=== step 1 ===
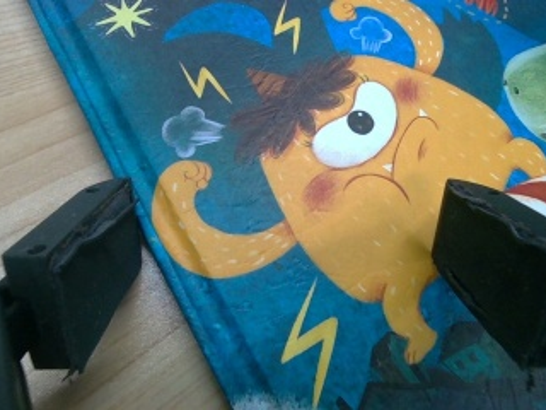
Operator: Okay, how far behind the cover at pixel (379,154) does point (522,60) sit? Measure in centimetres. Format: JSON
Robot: {"estimate_cm": 3}
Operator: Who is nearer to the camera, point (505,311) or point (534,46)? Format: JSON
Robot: {"estimate": "point (505,311)"}
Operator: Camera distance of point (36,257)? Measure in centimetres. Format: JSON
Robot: {"estimate_cm": 6}
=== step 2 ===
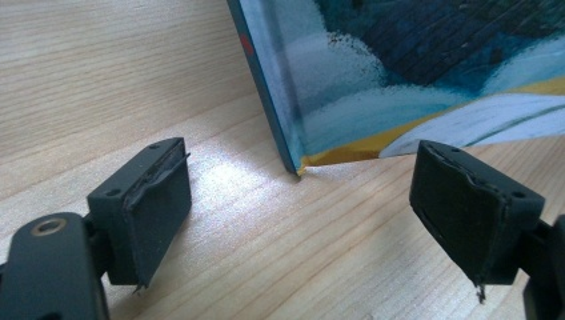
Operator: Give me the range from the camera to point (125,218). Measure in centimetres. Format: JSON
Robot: {"estimate_cm": 6}
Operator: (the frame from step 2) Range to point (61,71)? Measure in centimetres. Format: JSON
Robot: {"estimate_cm": 11}
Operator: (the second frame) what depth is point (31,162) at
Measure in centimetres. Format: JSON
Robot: {"estimate_cm": 10}
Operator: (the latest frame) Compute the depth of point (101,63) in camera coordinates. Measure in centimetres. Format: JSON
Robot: {"estimate_cm": 11}
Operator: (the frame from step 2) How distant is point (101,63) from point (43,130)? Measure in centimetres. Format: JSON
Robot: {"estimate_cm": 3}
